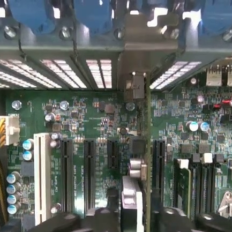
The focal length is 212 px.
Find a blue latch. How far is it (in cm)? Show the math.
Position in the image: (35, 13)
Opposite edges: (13, 17), (53, 17)
Apparent size = 53 - 13 = 40 px
Real size ≈ 1.3 cm
Distance from the camera = focal length × real size / apparent size = 212 × 1.3 / 40 = 6.9 cm
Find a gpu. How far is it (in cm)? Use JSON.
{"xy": [146, 160], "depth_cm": 12.1}
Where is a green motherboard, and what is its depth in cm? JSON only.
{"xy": [83, 117], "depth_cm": 18.9}
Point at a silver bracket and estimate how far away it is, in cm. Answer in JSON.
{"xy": [150, 35], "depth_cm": 7.7}
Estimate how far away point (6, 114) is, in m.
0.19
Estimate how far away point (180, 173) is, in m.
0.18
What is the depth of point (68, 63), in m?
0.10
